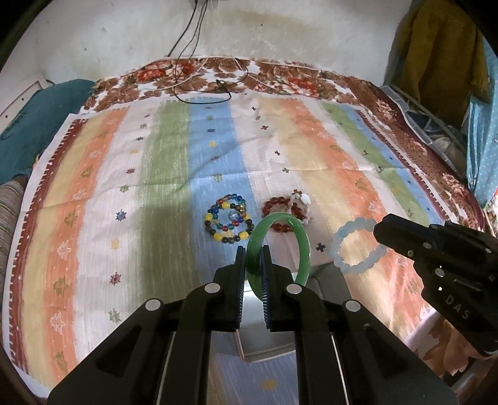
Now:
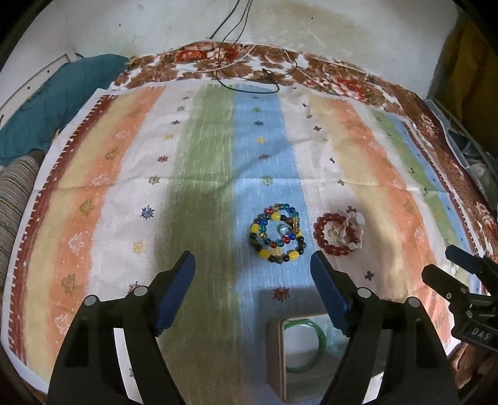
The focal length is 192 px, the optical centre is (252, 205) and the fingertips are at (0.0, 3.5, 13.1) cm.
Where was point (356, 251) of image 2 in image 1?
[304, 226]
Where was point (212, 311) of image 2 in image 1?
[177, 291]
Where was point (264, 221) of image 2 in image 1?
[216, 210]
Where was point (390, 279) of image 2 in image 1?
[345, 250]
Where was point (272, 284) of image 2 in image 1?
[226, 261]
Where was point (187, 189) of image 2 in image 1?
[151, 193]
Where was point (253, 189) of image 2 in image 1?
[206, 186]
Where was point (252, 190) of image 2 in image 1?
[205, 187]
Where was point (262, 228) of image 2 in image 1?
[215, 215]
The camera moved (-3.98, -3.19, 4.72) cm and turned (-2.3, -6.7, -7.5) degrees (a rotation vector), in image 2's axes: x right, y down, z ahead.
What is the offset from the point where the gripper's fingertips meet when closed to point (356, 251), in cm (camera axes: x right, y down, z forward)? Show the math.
In image 1: (304, 226)
Lens distortion: too large to triangulate
Depth ~ 26.0 cm
Right of the camera ~ 16.2 cm
Down from the camera ~ 7.1 cm
From the fingertips = (right, down, depth) - fingertips = (16.2, 7.1, 26.0) - (0.0, 3.5, 13.1) = (16.2, 3.6, 12.9) cm
If I closed now, would that point be between the fingertips? no
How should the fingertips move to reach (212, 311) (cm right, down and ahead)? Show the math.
In image 1: (177, 291)
Lens distortion: too large to triangulate
Depth ~ 19.6 cm
Right of the camera ~ -4.7 cm
Down from the camera ~ 12.4 cm
From the fingertips = (right, down, depth) - fingertips = (-4.7, 12.4, 19.6) - (0.0, 3.5, 13.1) = (-4.7, 8.9, 6.5) cm
If I closed now, would that point be between the fingertips? no
